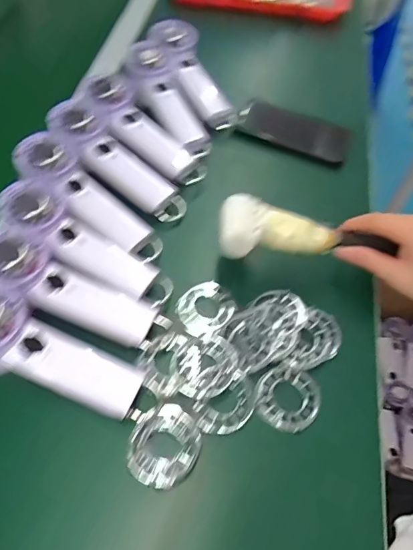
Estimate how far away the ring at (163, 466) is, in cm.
35.8
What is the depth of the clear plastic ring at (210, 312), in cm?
43.9
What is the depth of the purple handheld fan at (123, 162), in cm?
51.2
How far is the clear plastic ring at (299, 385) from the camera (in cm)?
39.3
